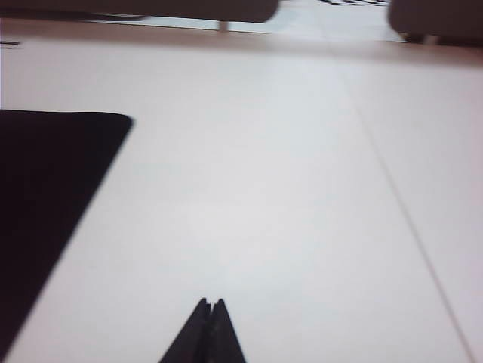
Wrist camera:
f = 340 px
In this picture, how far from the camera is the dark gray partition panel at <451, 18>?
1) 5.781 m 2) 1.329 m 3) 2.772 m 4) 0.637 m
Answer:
4) 0.637 m
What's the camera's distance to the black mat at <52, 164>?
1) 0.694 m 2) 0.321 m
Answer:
2) 0.321 m
